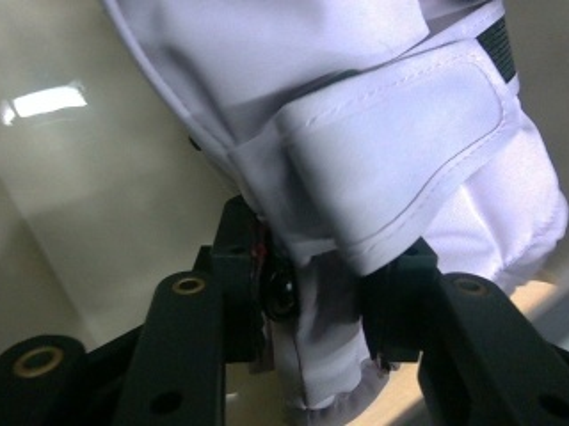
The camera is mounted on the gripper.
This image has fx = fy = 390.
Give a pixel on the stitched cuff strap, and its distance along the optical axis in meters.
(390,151), 0.073 metres
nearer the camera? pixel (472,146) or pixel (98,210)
pixel (472,146)
